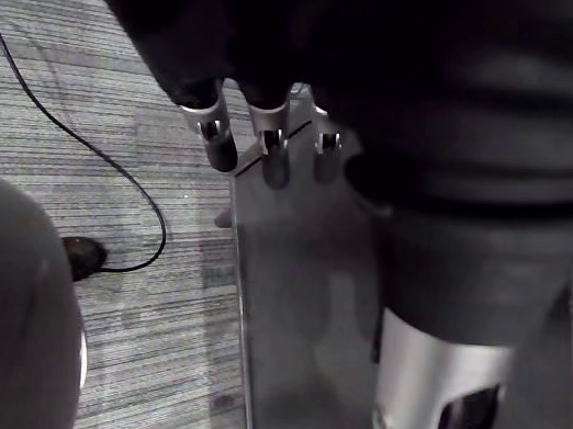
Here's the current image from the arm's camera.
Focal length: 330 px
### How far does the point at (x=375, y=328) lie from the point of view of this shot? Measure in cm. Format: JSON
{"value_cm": 18.0}

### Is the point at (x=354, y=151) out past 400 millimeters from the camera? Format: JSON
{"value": false}

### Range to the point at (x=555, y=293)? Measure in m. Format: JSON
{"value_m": 0.052}

